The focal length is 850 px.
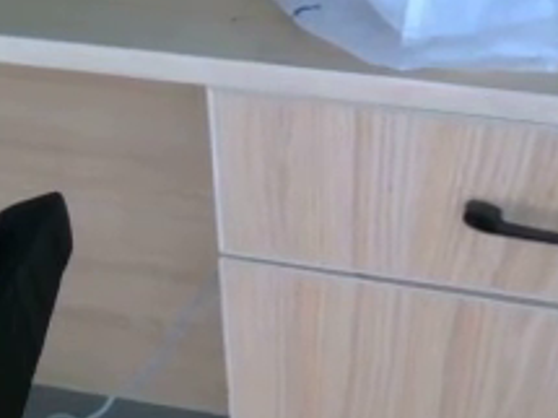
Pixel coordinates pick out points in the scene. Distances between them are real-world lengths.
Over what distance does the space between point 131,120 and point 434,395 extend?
56.7 cm

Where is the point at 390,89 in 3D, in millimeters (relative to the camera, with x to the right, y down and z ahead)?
(57, -59, 430)

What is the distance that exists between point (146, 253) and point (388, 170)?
2.323ft

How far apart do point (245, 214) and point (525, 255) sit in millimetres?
163

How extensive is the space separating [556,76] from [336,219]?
145 millimetres

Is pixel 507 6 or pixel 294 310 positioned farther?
pixel 294 310

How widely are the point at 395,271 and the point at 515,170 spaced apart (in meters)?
0.099

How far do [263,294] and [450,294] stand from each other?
0.387 ft

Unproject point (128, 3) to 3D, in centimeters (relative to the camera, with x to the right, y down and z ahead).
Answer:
(-8.4, -11.6, 50.5)

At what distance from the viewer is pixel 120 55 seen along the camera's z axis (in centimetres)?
46.0

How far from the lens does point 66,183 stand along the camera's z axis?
3.585 ft

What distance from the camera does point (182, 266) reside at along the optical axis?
1.130 metres

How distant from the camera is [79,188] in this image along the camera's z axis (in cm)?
109.5

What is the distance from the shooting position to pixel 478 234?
1.553ft

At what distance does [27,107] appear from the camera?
1030 mm

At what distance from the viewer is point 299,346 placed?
56.1 cm

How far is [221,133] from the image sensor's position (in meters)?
0.478

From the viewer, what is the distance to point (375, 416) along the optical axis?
58.3cm

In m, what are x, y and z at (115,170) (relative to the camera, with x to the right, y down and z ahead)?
(-0.194, -0.044, 1.056)
